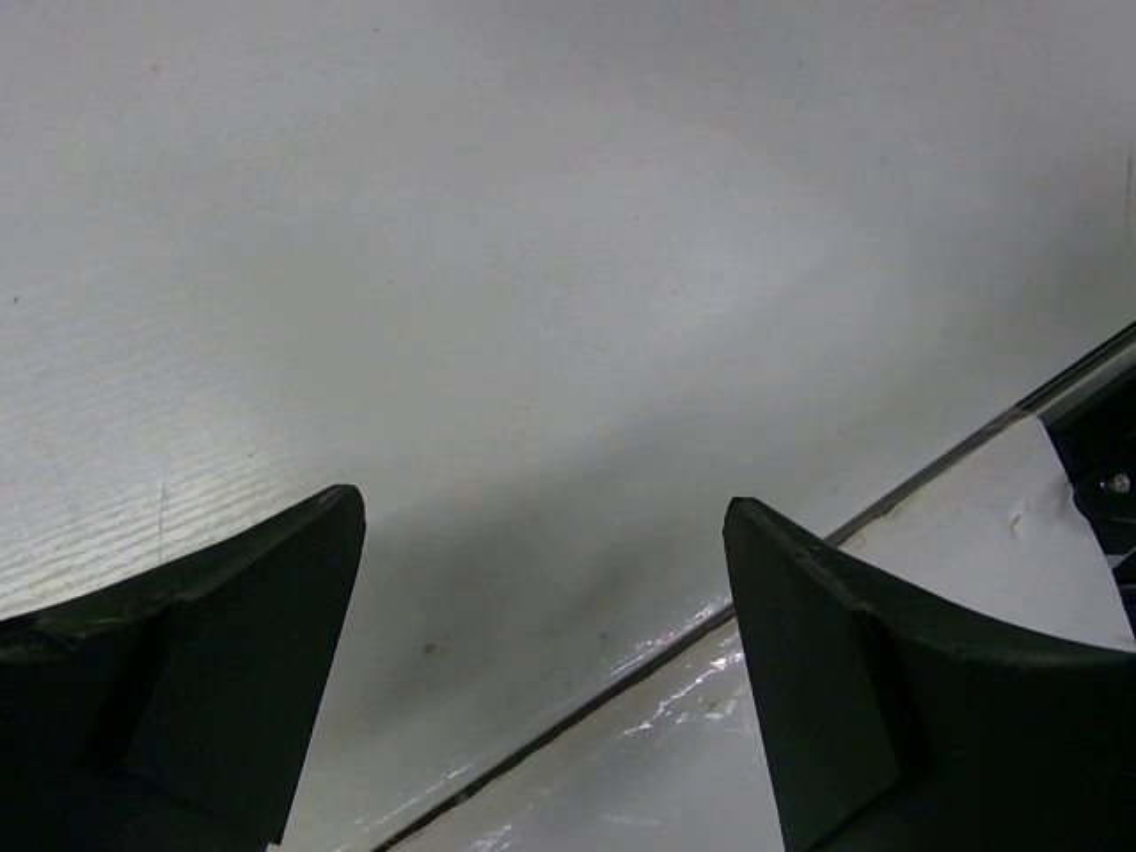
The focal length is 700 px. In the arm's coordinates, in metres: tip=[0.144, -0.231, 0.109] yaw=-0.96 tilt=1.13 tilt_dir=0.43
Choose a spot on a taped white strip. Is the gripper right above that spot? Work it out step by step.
Taped white strip: pixel (994, 535)
Going straight down, the gripper lands at: (449, 535)
Gap right in the picture ≈ 0.248 m
Gap up in the picture ≈ 0.007 m
Picture right, in the arm's axes = (cos(yaw), sin(yaw)) = (cos(-0.96), sin(-0.96)) = (0.574, -0.819)
Picture up, in the arm's axes = (-sin(yaw), cos(yaw)) = (0.819, 0.574)
Move = gap right × picture right + gap up × picture up = 0.248 × (0.574, -0.819) + 0.007 × (0.819, 0.574) = (0.148, -0.199) m
Goal = tip + move = (0.144, -0.231) + (0.148, -0.199) = (0.292, -0.430) m
Distance to move = √(0.148² + (-0.199)²) = 0.248 m
Lined up (within 0.02 m)? 0.248 ≥ 0.02, so no
